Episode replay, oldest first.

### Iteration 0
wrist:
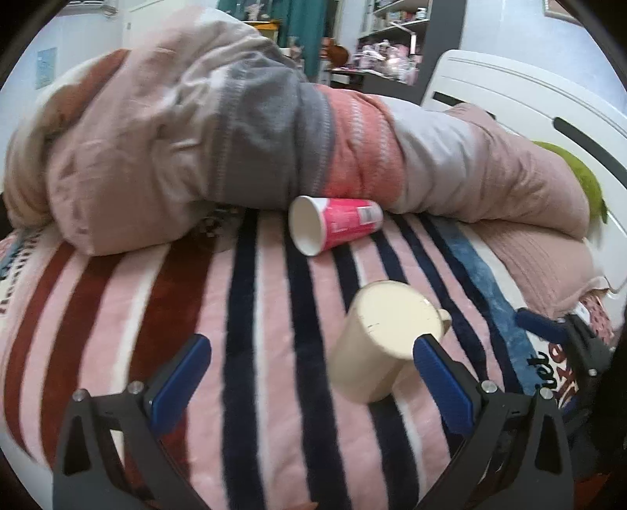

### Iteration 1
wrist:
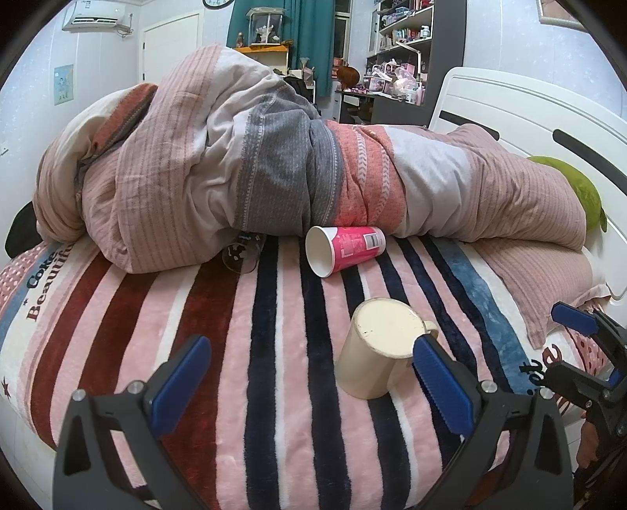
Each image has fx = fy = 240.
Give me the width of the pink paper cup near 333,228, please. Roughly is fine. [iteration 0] 7 centimetres
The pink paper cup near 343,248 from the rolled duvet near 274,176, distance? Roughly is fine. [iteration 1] About 15 centimetres.
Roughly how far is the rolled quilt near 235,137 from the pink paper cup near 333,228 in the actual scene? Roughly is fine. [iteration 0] Roughly 16 centimetres in a straight line.
